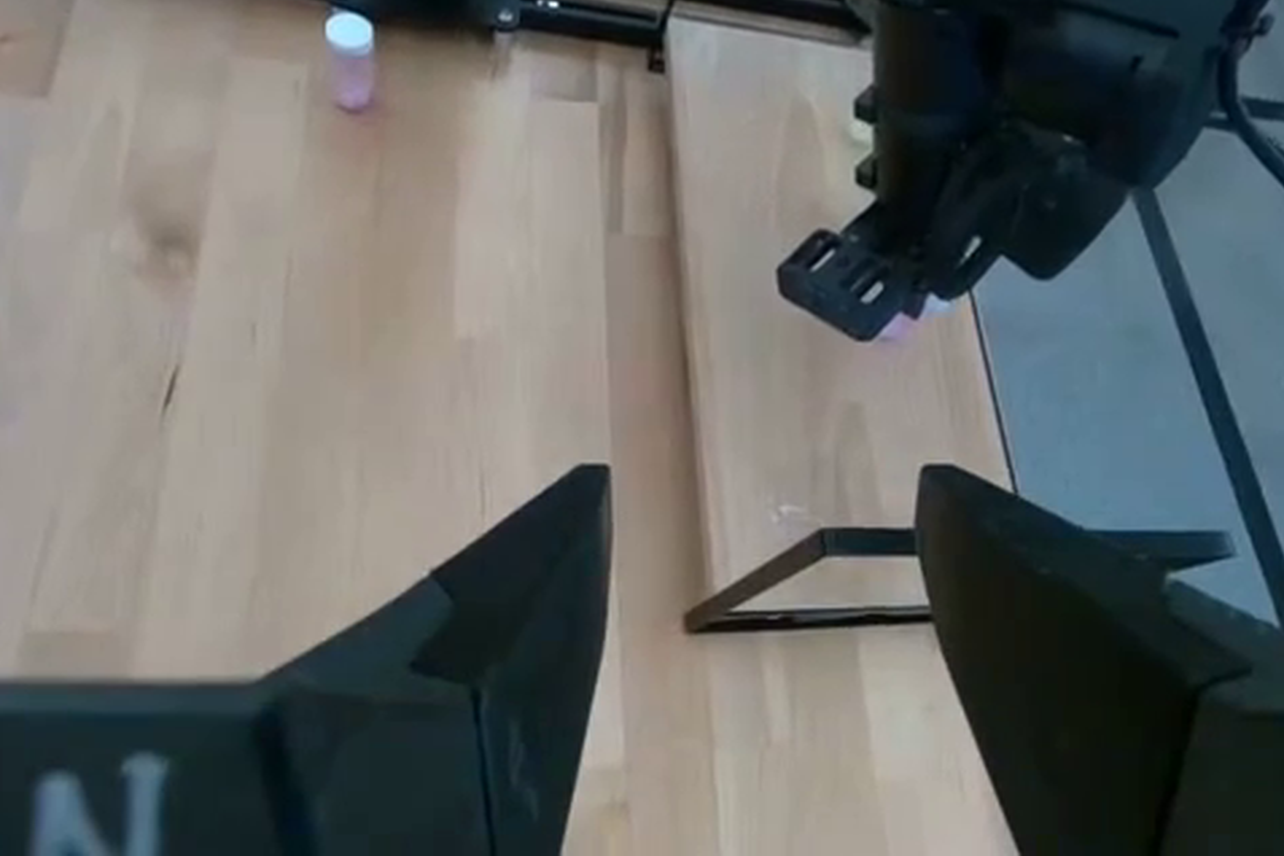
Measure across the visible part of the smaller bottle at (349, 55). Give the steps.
Physical size ≈ 6.2 cm
Opposite edges: (349, 12), (349, 109)
Apparent size = 109 − 12 = 97 px
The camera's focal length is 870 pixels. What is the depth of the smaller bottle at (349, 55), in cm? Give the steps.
Depth = focal length × physical size ÷ apparent size = 870 × 6.2 ÷ 97 = 55.6 cm
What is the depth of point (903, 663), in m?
0.508
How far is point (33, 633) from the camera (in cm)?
39.6
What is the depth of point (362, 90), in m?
0.543
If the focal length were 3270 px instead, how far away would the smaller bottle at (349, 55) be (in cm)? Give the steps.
Depth = focal length × physical size ÷ apparent size = 3270 × 6.2 ÷ 97 = 209.0 cm
